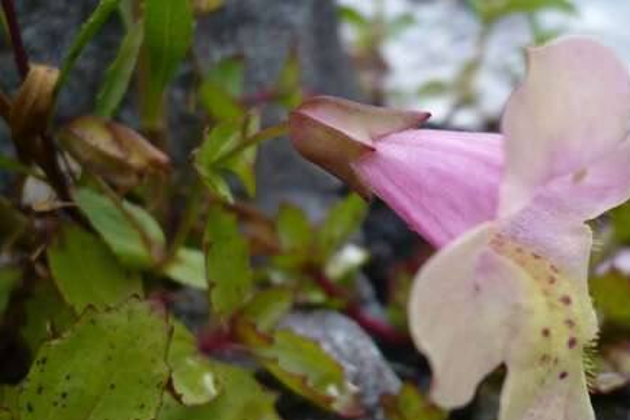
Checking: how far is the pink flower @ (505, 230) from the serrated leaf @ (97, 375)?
0.04 metres.
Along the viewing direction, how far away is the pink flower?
0.11 metres.
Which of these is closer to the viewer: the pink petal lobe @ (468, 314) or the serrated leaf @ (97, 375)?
The pink petal lobe.
